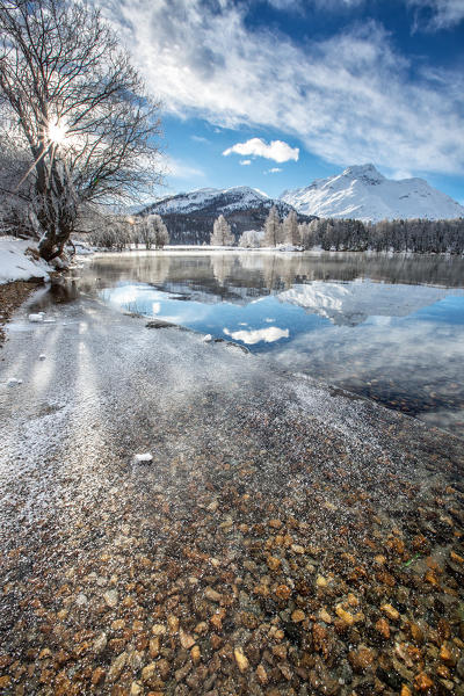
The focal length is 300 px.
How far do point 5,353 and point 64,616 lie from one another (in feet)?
22.2

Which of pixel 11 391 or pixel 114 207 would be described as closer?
pixel 11 391

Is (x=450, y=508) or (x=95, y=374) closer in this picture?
(x=450, y=508)

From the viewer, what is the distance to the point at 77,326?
32.1 feet

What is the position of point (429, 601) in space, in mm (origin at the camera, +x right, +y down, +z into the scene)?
(1602, 2054, 2391)

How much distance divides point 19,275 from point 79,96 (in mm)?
10009

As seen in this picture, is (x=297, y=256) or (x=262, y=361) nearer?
(x=262, y=361)

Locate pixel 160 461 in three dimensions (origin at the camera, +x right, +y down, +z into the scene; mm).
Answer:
(-921, 1460, 3809)

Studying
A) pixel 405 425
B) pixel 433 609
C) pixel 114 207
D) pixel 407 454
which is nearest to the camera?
pixel 433 609

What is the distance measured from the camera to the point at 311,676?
1934 millimetres

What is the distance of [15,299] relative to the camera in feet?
42.8

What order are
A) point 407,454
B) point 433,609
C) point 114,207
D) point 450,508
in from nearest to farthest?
point 433,609 < point 450,508 < point 407,454 < point 114,207

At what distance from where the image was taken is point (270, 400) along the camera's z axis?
5.44 meters

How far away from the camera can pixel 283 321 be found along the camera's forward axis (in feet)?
39.7

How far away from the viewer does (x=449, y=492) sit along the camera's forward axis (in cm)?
349

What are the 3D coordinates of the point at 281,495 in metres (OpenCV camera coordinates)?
(0.56, 1.68, 3.34)

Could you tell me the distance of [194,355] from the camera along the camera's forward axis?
762cm

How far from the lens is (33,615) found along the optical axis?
2.17m

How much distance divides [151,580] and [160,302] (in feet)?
45.3

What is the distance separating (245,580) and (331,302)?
50.6 ft

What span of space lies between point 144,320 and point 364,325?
870 centimetres

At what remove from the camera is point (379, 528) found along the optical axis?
118 inches

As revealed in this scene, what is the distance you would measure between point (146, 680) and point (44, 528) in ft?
5.37
